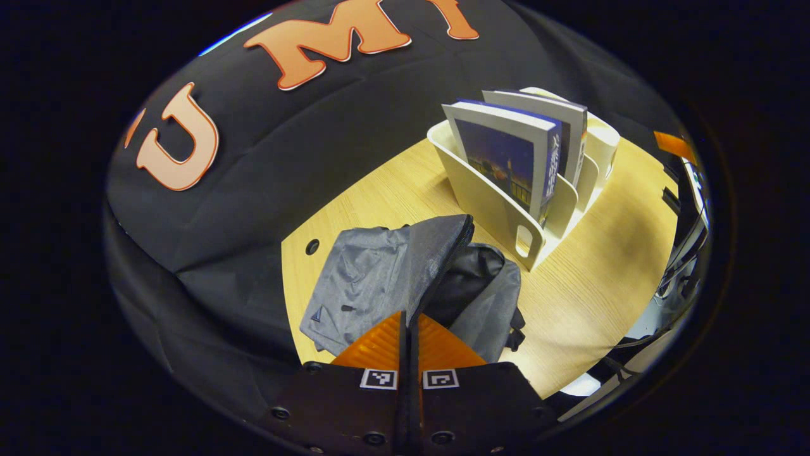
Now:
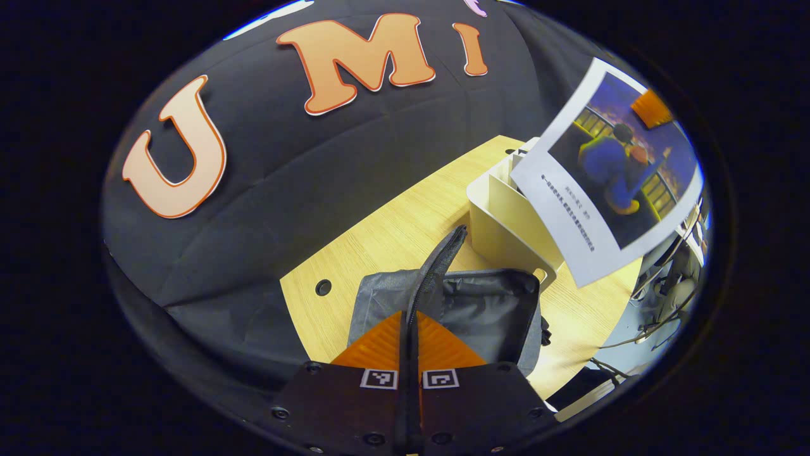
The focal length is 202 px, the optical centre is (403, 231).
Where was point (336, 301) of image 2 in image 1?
[319, 259]
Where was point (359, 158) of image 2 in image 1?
[340, 120]
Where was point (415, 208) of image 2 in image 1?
[408, 168]
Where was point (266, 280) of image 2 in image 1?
[268, 243]
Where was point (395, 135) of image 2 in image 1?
[376, 96]
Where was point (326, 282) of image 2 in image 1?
[316, 242]
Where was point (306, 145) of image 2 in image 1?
[286, 115]
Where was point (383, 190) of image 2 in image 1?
[374, 151]
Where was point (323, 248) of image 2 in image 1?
[320, 210]
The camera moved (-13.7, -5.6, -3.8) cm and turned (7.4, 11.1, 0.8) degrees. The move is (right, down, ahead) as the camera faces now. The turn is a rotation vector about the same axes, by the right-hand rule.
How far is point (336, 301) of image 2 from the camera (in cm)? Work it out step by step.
Same point in image 1: (319, 259)
Lens distortion: too large to triangulate
Depth by eye ~ 47.2 cm
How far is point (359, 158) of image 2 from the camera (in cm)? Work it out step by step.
Same point in image 1: (340, 120)
Lens distortion: too large to triangulate
Depth by eye ~ 46.7 cm
